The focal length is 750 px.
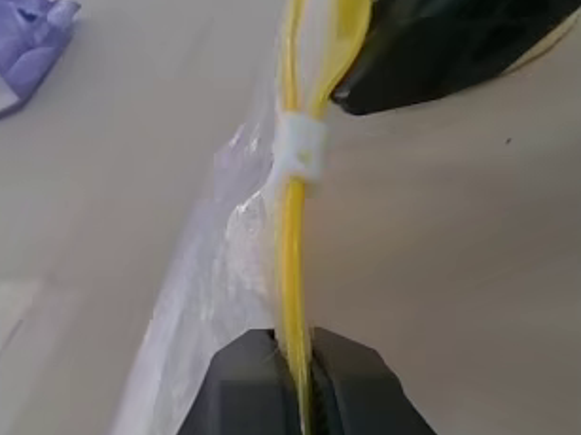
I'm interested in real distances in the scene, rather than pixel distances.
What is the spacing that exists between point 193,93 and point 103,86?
0.279 feet

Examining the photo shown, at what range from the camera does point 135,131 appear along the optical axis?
1.215 ft

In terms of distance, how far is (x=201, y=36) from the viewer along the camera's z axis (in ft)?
1.375

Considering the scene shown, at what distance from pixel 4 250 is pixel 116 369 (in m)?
0.126

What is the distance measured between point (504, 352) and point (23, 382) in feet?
0.542

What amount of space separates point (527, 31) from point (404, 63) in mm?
24

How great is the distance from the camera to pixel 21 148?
0.416m

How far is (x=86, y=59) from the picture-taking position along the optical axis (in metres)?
0.473

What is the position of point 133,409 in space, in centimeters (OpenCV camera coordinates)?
(-4.8, 5.9, 22.2)

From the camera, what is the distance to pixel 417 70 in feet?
0.461

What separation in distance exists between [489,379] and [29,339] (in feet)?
0.573

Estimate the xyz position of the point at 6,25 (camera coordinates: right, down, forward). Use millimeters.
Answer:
(-173, -117, 451)

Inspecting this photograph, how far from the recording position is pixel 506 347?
188 mm

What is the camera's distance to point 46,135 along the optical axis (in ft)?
1.357

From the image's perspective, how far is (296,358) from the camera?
85mm

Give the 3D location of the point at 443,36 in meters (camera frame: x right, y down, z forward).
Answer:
(0.026, -0.031, 0.137)

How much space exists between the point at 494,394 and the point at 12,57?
1.233ft

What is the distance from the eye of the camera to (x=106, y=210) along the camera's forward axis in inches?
12.72
